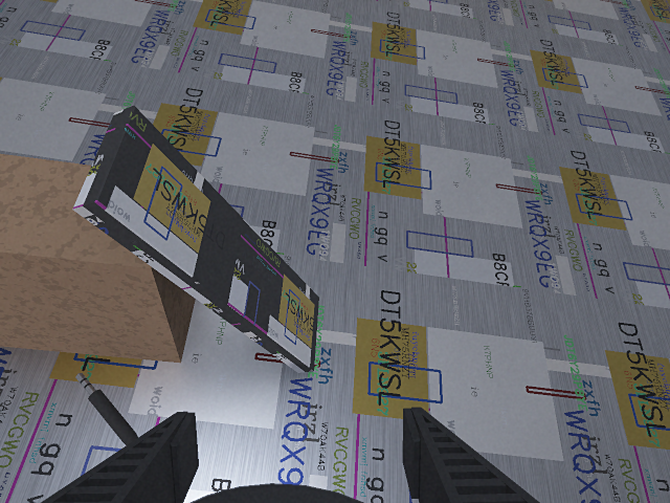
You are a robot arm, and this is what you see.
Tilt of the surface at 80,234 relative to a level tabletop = 0 degrees
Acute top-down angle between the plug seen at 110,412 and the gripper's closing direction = 44 degrees
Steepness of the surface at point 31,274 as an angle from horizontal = 90 degrees
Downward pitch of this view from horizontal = 56 degrees
